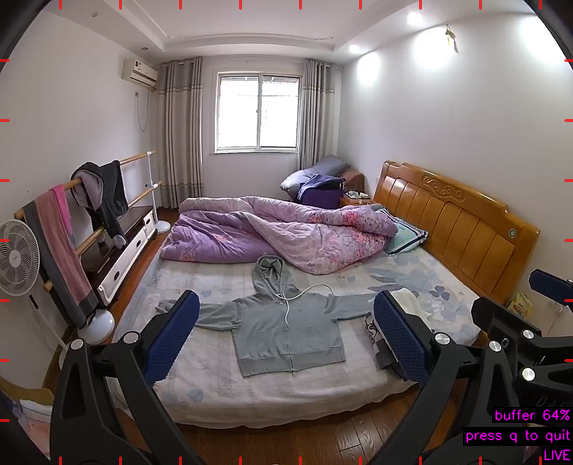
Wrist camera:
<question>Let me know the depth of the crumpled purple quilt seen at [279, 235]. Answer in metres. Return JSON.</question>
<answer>{"value_m": 1.43}</answer>
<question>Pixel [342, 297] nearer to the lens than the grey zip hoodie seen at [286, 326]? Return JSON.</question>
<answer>{"value": false}</answer>
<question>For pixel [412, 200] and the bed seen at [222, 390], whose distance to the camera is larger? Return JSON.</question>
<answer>{"value": "pixel [412, 200]"}</answer>
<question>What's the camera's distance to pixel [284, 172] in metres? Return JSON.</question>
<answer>{"value_m": 3.64}</answer>
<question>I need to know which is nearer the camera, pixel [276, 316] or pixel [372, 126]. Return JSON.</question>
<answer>{"value": "pixel [276, 316]"}</answer>
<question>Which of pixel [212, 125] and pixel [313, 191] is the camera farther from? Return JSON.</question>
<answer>{"value": "pixel [212, 125]"}</answer>
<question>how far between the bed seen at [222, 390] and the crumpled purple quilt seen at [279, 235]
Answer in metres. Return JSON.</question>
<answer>{"value_m": 1.00}</answer>
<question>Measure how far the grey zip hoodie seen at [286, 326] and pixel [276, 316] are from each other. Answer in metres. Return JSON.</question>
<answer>{"value_m": 0.08}</answer>
